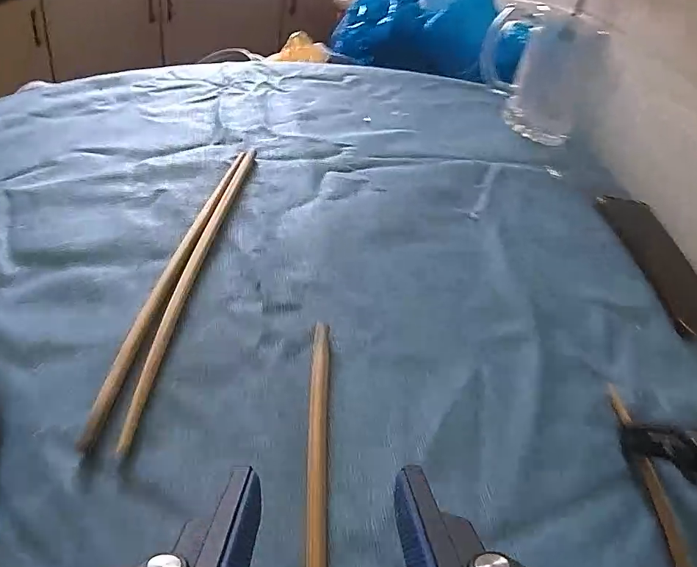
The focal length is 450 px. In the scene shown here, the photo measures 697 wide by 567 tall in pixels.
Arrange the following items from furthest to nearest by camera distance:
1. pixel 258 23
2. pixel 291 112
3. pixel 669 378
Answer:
1. pixel 258 23
2. pixel 291 112
3. pixel 669 378

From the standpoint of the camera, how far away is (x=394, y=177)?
0.338 m

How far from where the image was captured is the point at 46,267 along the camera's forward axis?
0.749ft

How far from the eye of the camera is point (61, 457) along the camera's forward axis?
157 mm

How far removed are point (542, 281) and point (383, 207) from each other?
12.0cm

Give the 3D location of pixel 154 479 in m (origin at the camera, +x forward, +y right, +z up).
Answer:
(0.162, -0.081, -0.079)

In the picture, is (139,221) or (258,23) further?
(258,23)

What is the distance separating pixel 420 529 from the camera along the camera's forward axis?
0.084 m

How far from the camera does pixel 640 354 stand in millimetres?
265

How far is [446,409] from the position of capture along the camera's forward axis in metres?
0.210

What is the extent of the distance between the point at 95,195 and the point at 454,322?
0.252 m

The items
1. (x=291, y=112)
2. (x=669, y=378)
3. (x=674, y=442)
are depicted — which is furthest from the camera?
(x=291, y=112)

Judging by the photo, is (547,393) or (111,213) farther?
(111,213)

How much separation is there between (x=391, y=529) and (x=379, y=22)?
0.749 metres

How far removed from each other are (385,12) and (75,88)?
516 mm

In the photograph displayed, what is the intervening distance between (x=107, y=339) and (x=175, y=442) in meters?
0.069

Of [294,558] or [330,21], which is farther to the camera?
[330,21]

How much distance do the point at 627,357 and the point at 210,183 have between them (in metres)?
0.307

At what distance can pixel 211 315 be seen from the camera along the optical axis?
22.4 cm

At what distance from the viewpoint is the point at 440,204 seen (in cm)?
32.6

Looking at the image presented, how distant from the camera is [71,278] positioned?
0.741 feet

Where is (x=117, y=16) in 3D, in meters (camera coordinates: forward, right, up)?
(1.051, -0.657, 0.834)

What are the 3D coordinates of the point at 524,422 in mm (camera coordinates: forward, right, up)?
(212, 92, -68)
